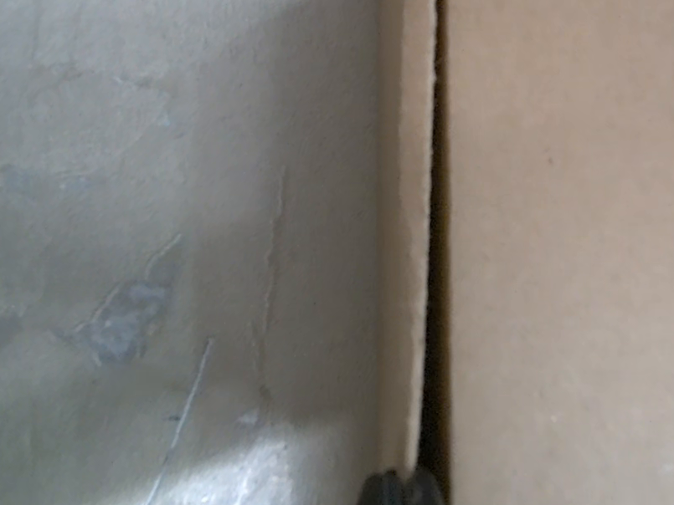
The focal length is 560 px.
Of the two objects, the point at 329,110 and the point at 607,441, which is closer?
the point at 607,441

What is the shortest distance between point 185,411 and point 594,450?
8.6 centimetres

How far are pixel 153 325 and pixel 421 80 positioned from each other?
78 millimetres

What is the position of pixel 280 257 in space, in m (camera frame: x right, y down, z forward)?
(-0.012, 0.000, 0.134)

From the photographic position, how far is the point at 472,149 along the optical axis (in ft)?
0.293

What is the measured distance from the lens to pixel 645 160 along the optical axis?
0.302ft

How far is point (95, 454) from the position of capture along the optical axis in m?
0.130

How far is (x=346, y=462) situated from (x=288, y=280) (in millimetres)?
45

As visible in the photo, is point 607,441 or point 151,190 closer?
point 607,441

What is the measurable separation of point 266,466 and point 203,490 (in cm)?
1.4

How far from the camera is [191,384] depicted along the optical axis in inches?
5.23

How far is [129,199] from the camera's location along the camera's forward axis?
0.408ft

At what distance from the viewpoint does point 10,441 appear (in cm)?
12.6

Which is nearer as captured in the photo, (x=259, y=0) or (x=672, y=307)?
(x=672, y=307)

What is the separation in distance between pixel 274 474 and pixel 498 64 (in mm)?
101

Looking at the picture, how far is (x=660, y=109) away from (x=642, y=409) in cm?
4.9

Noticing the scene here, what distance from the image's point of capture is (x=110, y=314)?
127 mm

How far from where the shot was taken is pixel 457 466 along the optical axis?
0.093 metres

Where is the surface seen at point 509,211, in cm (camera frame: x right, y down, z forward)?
(2.9, -0.7, 9.1)

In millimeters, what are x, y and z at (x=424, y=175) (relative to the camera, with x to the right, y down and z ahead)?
(14, -12, 89)

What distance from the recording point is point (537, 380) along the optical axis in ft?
0.306
